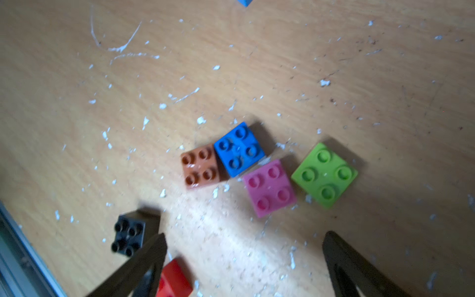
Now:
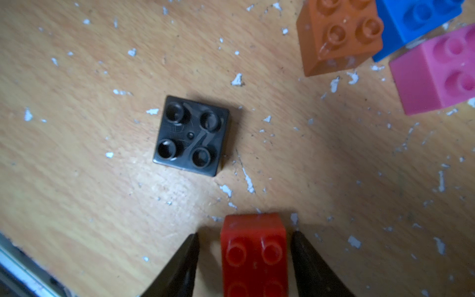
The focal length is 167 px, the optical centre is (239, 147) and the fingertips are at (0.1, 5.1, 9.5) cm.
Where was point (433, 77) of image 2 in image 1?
[250, 197]
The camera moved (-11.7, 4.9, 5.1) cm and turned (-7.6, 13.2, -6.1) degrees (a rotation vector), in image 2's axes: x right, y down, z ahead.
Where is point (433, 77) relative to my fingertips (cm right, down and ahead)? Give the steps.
Same point in image 1: (250, 197)
Lens distortion: small
With the camera's turn undone = (250, 197) rotated by (7.6, -13.2, 6.1) degrees = (207, 173)
Shift in x = 207 - 433 = -226 px
Pixels from centre = 207 - 239 = -32 px
Depth = (focal length × move right - pixels from centre × move ahead) / shift = (167 × (-11.7) - (-32) × 5.1) / (-226) = (-1953.9 - (-163.2)) / (-226) = -1790.7 / (-226) = 7.9 cm
Right of the camera ≈ 9.3 cm
Down from the camera ≈ -3.1 cm
Offset = (right, down, depth) - fingertips = (9.3, -3.1, 7.9) - (0.1, 5.1, 9.5) = (9.2, -8.2, -1.6) cm
Would closing now pinch that exact spot? no
